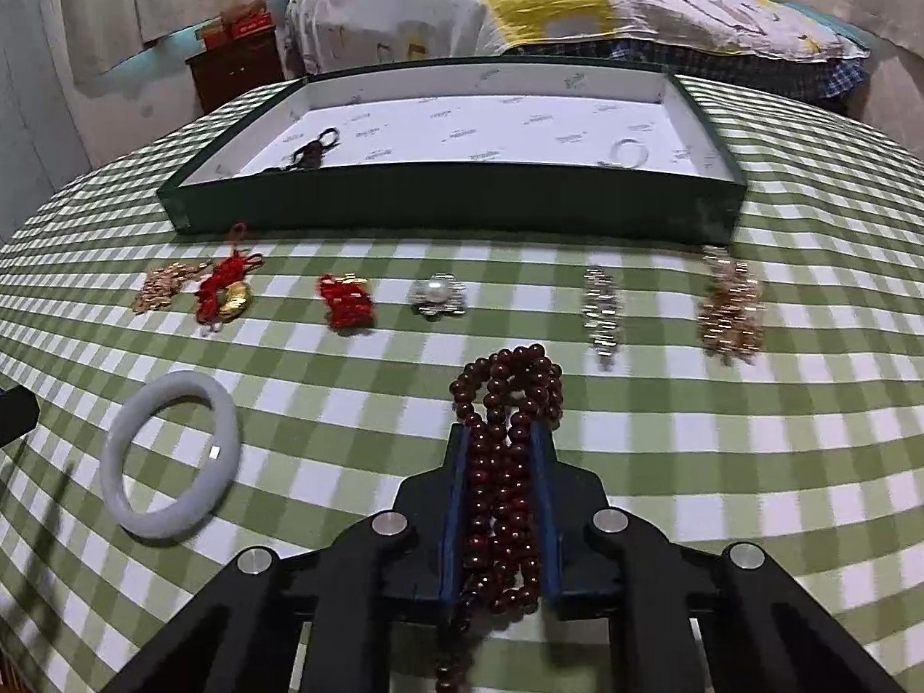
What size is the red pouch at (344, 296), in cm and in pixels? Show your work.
True size ≈ 2.2 cm
Edges: (339, 276), (355, 332)
Apparent size = √((355 − 339)² + (332 − 276)²) = 58 px
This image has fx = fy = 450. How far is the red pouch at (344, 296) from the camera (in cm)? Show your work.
Depth = focal length × true size / apparent size = 450 × 2.2 / 58 = 17.1 cm
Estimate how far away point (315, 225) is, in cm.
21.4
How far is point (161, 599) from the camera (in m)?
0.091
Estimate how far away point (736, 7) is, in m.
0.812
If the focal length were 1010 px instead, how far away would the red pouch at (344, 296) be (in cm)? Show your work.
Depth = focal length × true size / apparent size = 1010 × 2.2 / 58 = 38.3 cm
